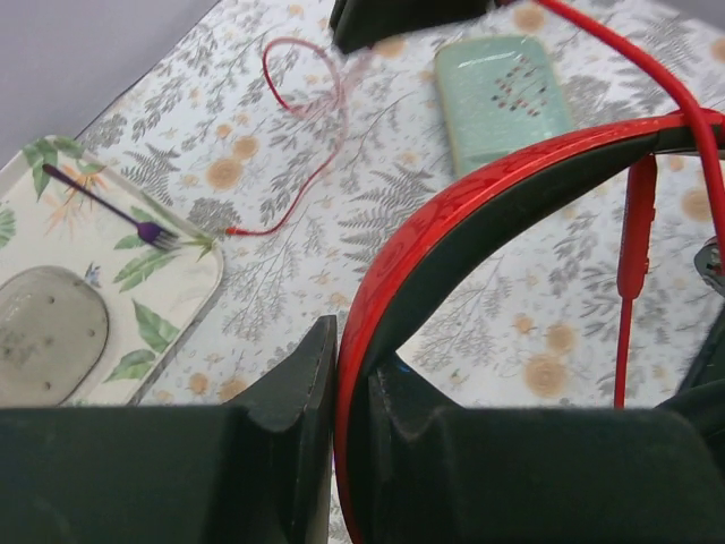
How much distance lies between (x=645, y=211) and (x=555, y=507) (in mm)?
122

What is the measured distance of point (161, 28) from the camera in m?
0.569

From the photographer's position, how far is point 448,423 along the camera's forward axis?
0.035m

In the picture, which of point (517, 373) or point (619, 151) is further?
point (517, 373)

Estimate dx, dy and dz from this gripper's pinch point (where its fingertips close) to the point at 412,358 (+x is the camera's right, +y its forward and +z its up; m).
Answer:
(0.061, 0.298, -0.065)

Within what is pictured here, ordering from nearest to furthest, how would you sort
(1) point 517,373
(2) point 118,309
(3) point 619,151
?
1. (3) point 619,151
2. (1) point 517,373
3. (2) point 118,309

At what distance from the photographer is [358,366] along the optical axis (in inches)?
3.88

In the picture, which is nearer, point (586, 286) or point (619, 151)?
point (619, 151)

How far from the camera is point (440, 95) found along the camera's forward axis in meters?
0.533

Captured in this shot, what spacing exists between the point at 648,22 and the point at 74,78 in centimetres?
70.8

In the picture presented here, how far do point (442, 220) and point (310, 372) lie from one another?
0.043 m

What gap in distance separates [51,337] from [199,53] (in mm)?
388

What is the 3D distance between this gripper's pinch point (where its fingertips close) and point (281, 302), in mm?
330

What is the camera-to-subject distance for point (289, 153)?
0.522 meters

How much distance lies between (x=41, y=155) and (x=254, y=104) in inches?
10.41

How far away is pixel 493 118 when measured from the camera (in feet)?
1.678

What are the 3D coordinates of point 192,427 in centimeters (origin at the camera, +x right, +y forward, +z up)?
(-1.2, 3.3, -1.1)

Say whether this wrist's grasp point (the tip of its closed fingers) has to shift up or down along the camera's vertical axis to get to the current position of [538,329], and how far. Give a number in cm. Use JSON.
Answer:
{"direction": "down", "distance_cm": 3.6}

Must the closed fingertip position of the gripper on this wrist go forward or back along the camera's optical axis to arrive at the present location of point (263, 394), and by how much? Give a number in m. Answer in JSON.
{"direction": "back", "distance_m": 0.065}

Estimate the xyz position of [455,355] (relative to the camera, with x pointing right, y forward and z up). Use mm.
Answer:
(103, 446, -79)

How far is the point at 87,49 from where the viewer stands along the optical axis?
0.513 meters

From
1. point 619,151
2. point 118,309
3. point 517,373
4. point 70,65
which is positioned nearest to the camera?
point 619,151

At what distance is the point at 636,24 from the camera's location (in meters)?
0.550

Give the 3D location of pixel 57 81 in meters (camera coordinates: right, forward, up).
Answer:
(-0.343, 0.508, 0.226)

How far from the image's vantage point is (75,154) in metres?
0.530

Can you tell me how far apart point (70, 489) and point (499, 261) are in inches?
18.73

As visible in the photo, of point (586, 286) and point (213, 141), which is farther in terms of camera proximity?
point (213, 141)
